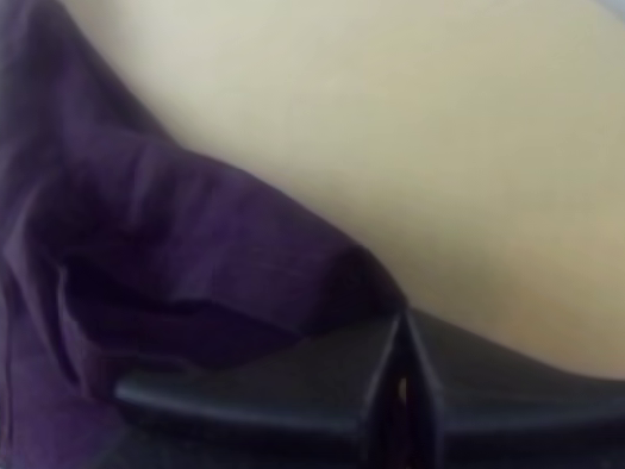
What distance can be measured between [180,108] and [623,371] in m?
0.253

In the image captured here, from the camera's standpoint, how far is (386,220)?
0.561 ft

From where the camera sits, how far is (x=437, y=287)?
6.34 inches

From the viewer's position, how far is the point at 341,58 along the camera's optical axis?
0.638ft

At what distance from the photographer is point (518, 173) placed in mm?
166

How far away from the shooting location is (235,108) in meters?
0.197

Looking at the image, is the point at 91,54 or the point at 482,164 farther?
the point at 91,54

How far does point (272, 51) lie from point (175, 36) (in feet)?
0.224

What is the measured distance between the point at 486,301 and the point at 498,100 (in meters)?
0.098

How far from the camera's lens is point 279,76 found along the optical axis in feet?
0.647

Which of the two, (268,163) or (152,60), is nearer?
(268,163)

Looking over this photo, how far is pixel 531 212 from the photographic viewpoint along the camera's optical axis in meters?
0.161

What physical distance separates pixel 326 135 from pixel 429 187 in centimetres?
5.3

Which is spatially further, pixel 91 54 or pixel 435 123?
pixel 91 54

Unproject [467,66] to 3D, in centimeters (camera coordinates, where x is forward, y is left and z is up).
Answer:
(18.3, -7.5, 8.6)

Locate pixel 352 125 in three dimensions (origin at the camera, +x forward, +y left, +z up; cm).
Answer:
(18.4, -1.8, 5.0)

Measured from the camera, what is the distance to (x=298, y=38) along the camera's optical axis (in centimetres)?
20.2
